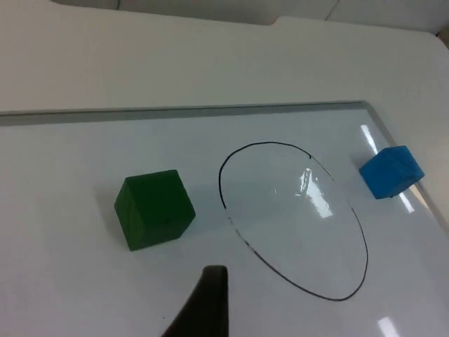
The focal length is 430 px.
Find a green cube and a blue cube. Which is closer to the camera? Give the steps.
Green cube: pixel (155, 210), depth ≈ 36.3 cm
Blue cube: pixel (391, 171), depth ≈ 56.1 cm
Comparison: 36.3 < 56.1
Answer: green cube
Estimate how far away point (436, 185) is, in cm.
67.1
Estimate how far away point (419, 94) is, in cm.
81.9
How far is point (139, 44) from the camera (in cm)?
56.4
